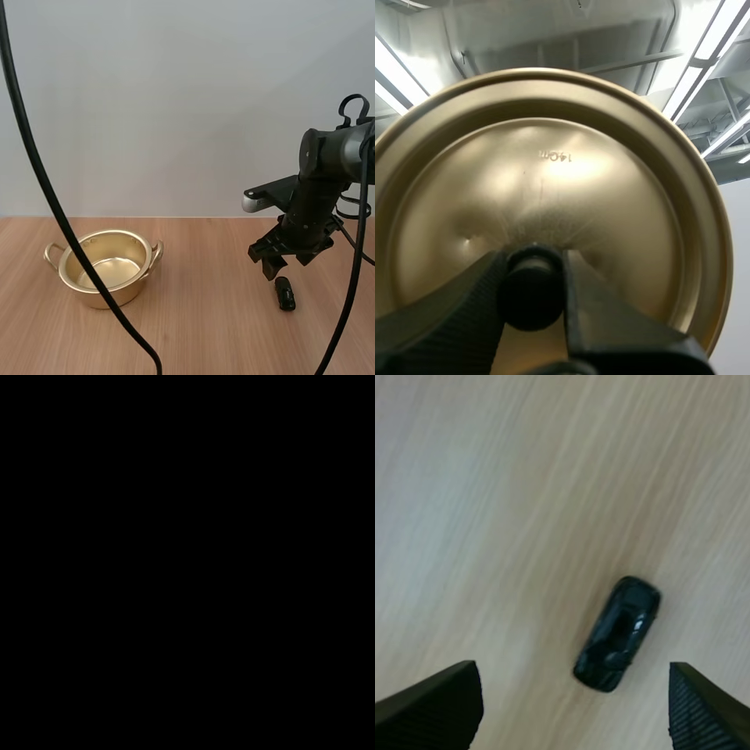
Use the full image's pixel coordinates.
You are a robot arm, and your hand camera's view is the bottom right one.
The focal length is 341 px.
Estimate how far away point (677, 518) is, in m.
0.198
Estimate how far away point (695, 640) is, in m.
0.206
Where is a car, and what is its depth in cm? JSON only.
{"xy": [618, 633], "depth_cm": 18.3}
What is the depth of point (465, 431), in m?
0.188
